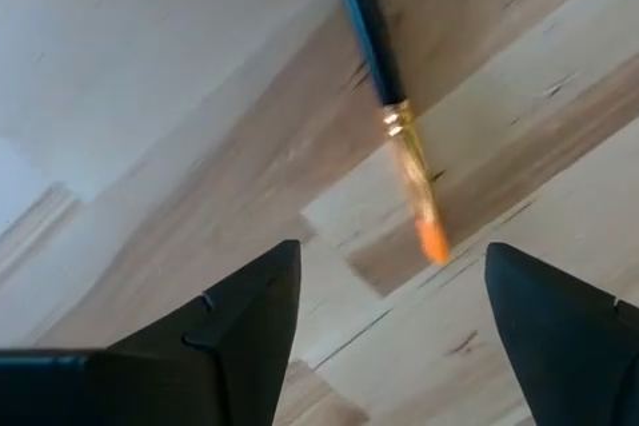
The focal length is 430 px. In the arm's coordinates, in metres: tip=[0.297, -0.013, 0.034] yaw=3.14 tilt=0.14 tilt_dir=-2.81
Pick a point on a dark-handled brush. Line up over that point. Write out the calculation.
Dark-handled brush: at (371, 38)
Spot straight below the gripper: (372, 219)
Offset right in the image ≈ -0.002 m
Offset up in the image ≈ 0.055 m
Image right, in the arm's axes = (cos(yaw), sin(yaw)) = (cos(3.14), sin(3.14)) = (-1.000, 0.002)
Image up, in the arm's axes = (-sin(yaw), cos(yaw)) = (-0.002, -1.000)
Move = offset right × image right + offset up × image up = -0.002 × (-1.000, 0.002) + 0.055 × (-0.002, -1.000) = (0.002, -0.055) m
Target = tip + move = (0.297, -0.013) + (0.002, -0.055) = (0.299, -0.068) m
Length of the move = √(0.002² + (-0.055)²) = 0.055 m
Lined up to begin with (within 0.02 m)? 0.055 ≥ 0.02, so no
